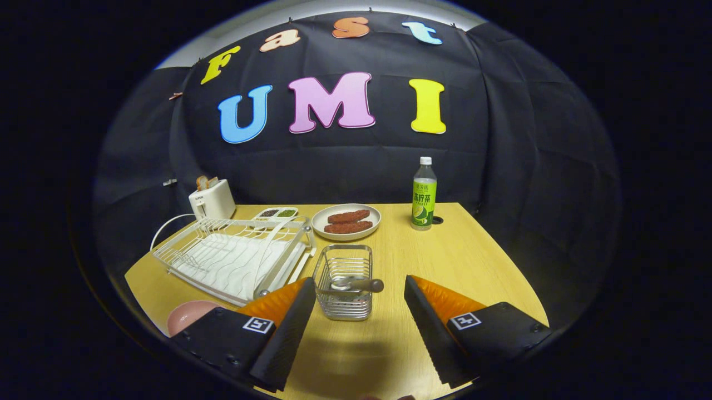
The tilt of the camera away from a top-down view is 69°.
